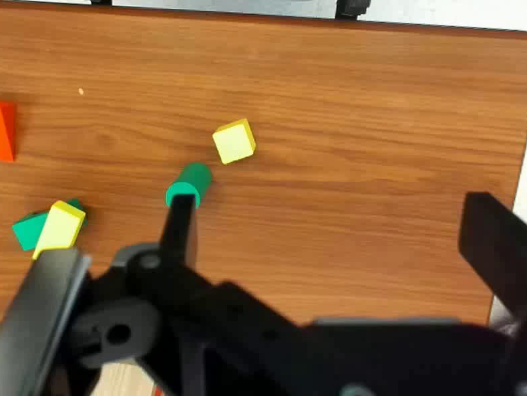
camera range to the worktop: 43.4 cm.
3D dist the yellow block at (62, 226) to the green arch at (30, 229): 4.5 cm.
the yellow cube width estimate: 3.5 cm.
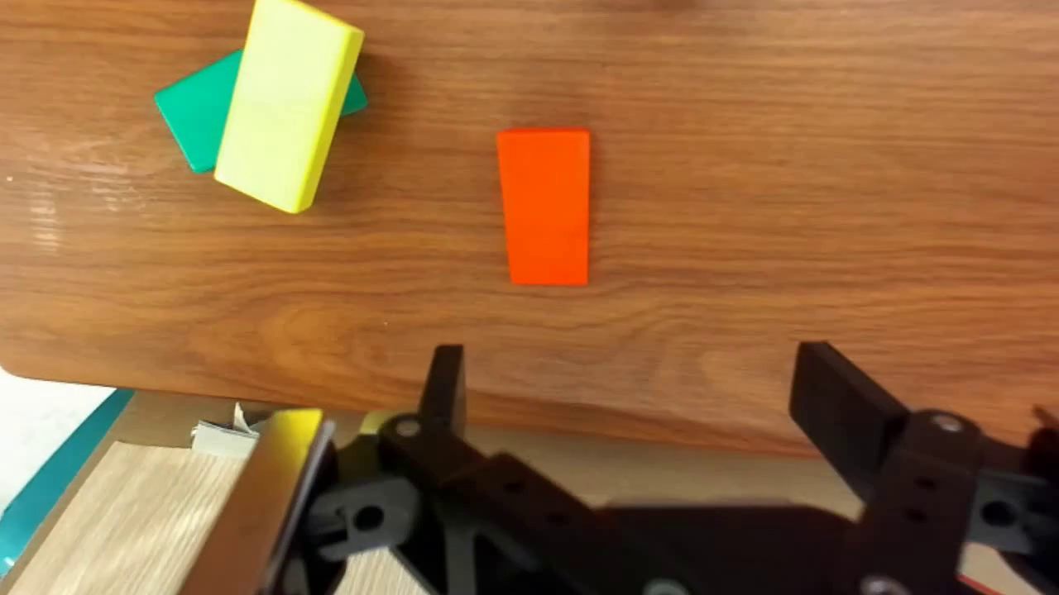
camera range to the orange block: 21.3 cm.
the orange block width estimate: 3.1 cm.
